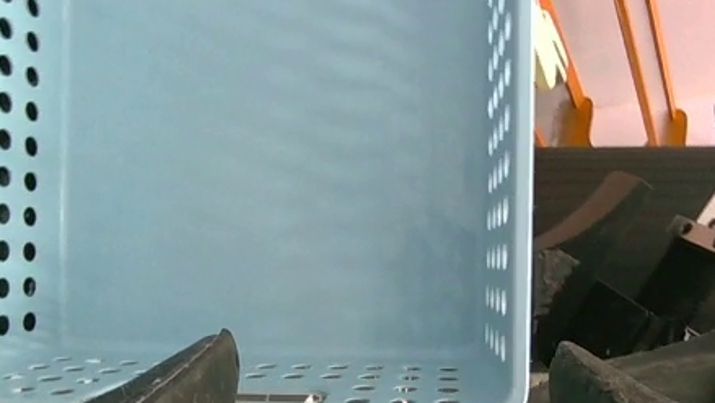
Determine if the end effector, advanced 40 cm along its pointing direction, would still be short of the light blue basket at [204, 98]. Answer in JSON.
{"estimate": false}
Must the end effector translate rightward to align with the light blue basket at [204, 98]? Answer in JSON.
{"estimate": false}
